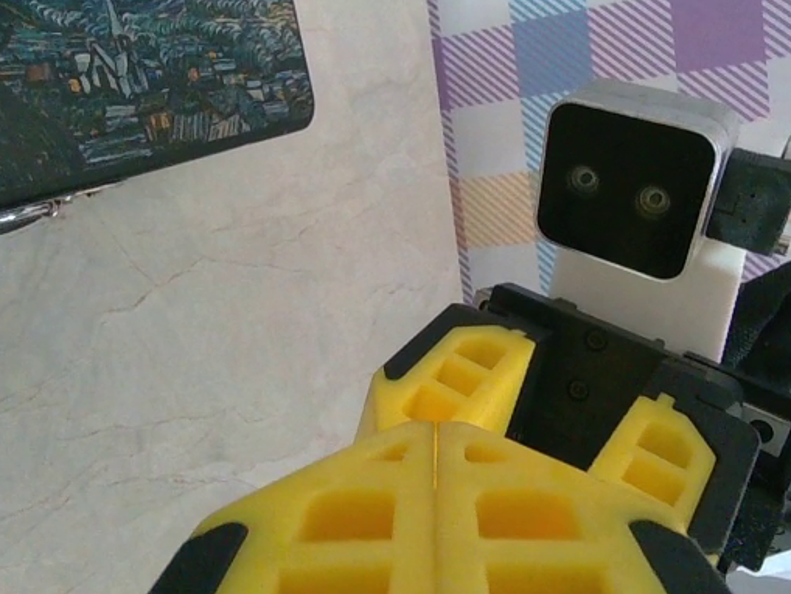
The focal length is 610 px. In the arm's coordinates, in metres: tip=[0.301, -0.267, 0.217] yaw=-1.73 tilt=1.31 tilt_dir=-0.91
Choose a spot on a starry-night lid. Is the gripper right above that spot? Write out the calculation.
Starry-night lid: at (123, 42)
Spot straight below the gripper: left of the picture
Offset right in the picture ≈ 0.019 m
Offset up in the picture ≈ 0.114 m
Picture right, in the arm's axes = (cos(yaw), sin(yaw)) = (cos(-1.73), sin(-1.73)) = (-0.159, -0.987)
Picture up, in the arm's axes = (-sin(yaw), cos(yaw)) = (0.987, -0.159)
Move = offset right * picture right + offset up * picture up = 0.019 * (-0.159, -0.987) + 0.114 * (0.987, -0.159) = (0.109, -0.037) m
Target = tip + move = (0.301, -0.267) + (0.109, -0.037) = (0.410, -0.304) m
Distance to move = sqrt(0.109^2 + (-0.037)^2) = 0.115 m
Lined up (within 0.02 m)? 0.115 >= 0.02, so no
